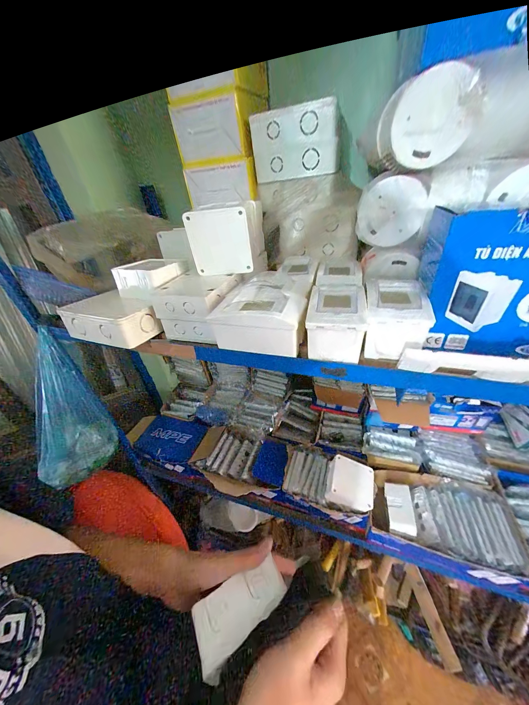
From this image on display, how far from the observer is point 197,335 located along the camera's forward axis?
40.5 centimetres

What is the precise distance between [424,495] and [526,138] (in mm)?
705

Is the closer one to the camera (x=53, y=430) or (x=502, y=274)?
(x=502, y=274)

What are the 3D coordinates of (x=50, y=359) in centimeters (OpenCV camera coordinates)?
(-46.9, 1.4, 53.9)

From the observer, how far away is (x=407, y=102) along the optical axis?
298mm

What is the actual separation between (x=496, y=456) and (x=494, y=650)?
65.7 centimetres

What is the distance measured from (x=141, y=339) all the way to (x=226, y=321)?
0.172 metres

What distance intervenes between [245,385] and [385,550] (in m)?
0.631

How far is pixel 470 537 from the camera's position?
536 mm

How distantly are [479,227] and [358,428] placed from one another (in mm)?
644

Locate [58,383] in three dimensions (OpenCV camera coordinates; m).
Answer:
(-0.475, 0.072, 0.565)

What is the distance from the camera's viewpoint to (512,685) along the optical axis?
0.762 metres

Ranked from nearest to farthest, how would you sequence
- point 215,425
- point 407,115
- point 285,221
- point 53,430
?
1. point 407,115
2. point 285,221
3. point 53,430
4. point 215,425

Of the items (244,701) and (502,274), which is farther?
(502,274)

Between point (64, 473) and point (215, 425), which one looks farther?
point (215, 425)

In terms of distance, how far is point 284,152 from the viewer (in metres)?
0.475

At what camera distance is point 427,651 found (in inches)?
32.69

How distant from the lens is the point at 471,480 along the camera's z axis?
2.045 feet

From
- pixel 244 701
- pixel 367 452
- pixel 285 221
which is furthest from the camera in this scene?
pixel 367 452

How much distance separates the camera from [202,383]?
39.89 inches

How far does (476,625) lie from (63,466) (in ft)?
4.439

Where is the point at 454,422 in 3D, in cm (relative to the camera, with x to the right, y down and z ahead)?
(54.2, 19.9, 70.0)

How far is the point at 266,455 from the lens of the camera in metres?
0.742
